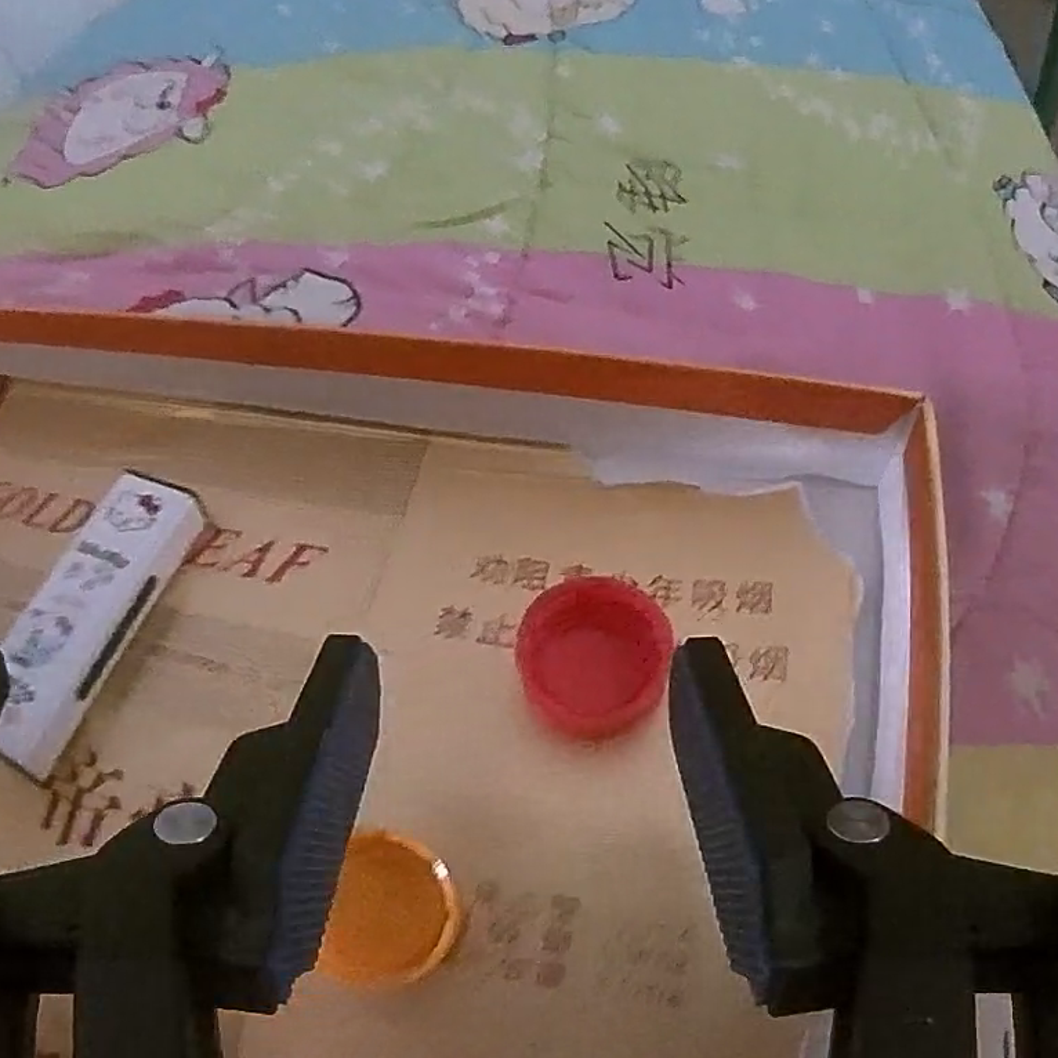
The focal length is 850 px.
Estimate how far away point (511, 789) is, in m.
0.15
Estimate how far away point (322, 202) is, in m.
0.27
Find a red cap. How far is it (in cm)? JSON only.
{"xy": [595, 641], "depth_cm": 16.0}
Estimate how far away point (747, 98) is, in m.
0.29
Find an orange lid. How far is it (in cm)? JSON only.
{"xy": [395, 909], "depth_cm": 13.3}
